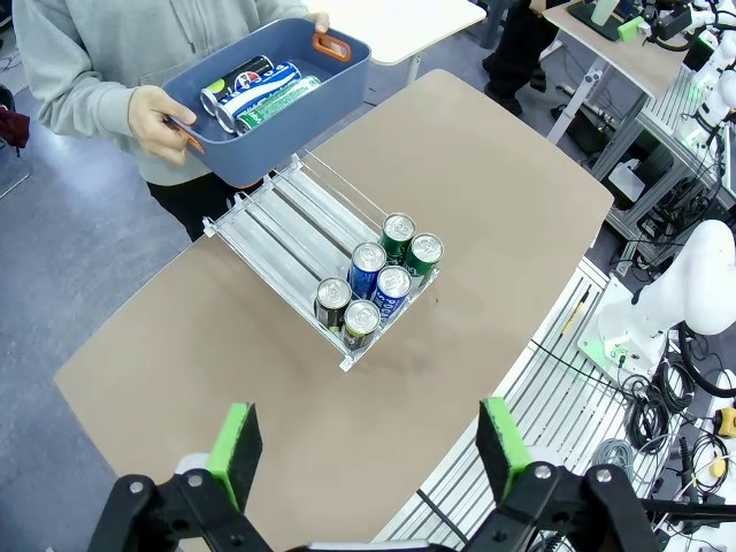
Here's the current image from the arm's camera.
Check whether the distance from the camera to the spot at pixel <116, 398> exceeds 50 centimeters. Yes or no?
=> Yes.
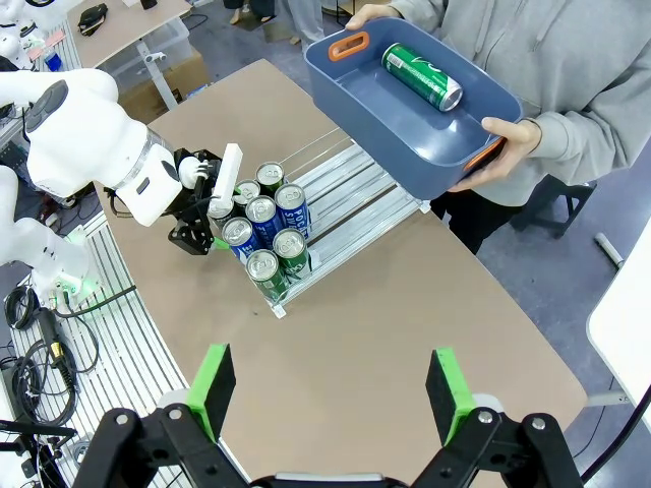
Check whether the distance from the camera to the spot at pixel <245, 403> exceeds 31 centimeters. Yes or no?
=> Yes.
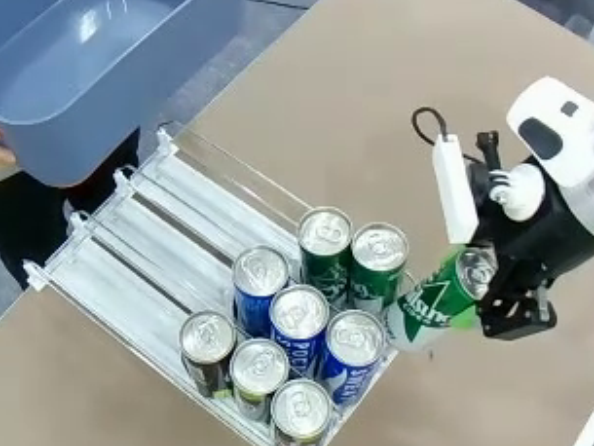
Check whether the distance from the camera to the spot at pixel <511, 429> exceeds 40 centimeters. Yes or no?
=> Yes.
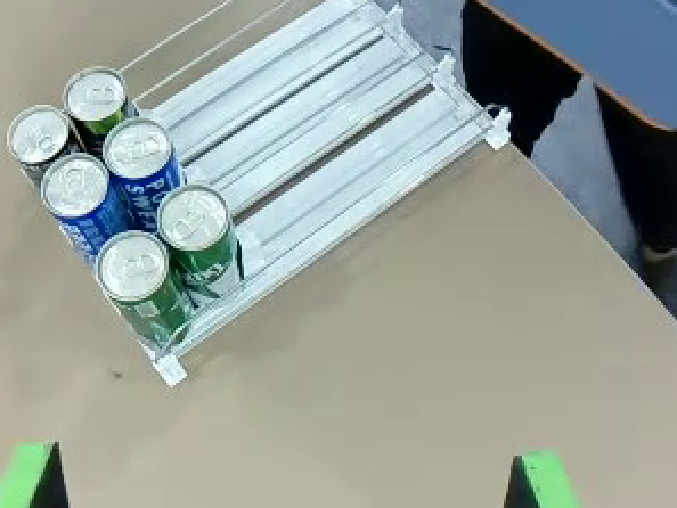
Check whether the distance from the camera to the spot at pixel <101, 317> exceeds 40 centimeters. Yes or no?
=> Yes.
